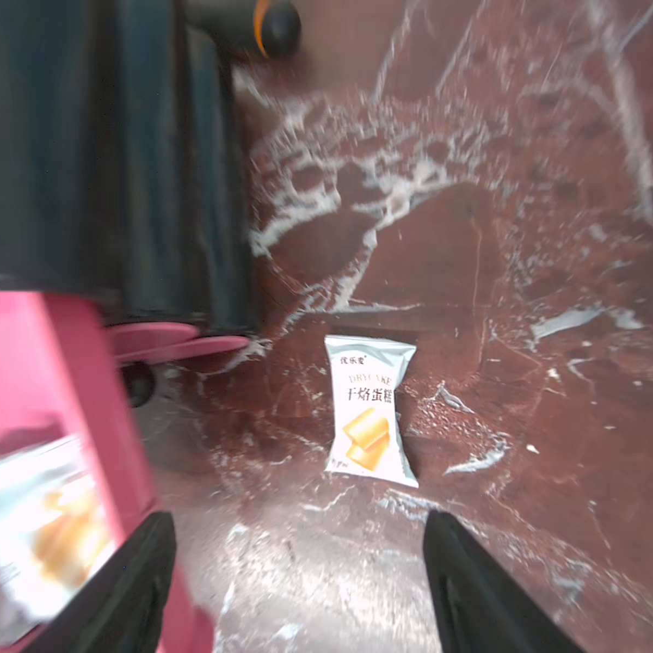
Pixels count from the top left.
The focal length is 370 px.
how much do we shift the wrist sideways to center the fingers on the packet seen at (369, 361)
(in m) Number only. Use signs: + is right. +0.041
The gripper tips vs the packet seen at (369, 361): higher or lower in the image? lower
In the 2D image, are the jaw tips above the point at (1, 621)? yes
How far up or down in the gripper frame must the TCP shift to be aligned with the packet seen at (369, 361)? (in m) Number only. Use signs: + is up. -0.028
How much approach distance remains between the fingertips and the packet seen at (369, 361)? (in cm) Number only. 12.0
